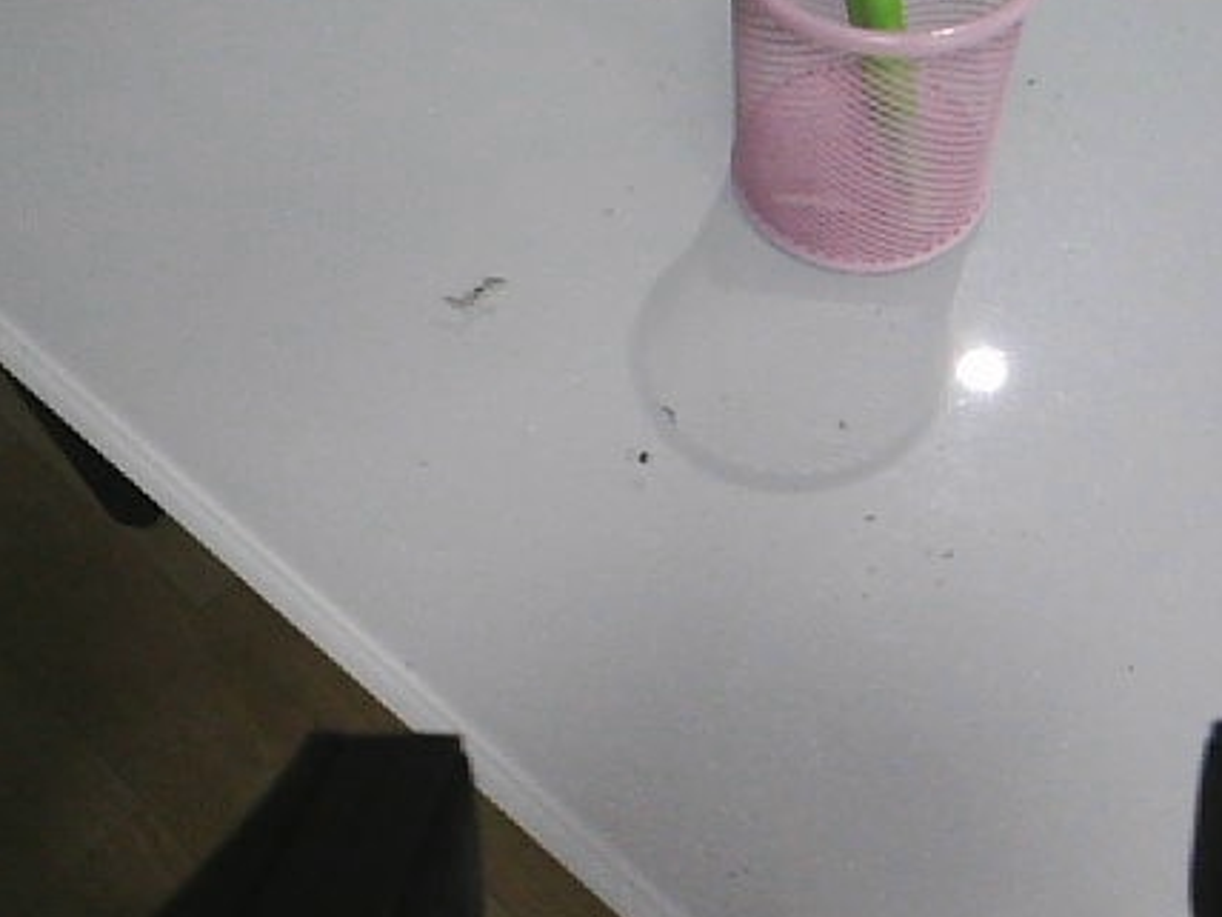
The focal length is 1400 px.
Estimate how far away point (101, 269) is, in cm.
41.5
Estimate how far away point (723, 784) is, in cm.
35.1
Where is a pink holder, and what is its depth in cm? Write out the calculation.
Location: (863, 127)
Opposite edges: (733, 47), (1021, 23)
Apparent span = √((1021 − 733)² + (47 − 23)²) = 289 px
Real span ≈ 7.5 cm
Depth = focal length × real span / apparent span = 1400 × 7.5 / 289 = 36.3 cm
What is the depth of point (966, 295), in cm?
42.2
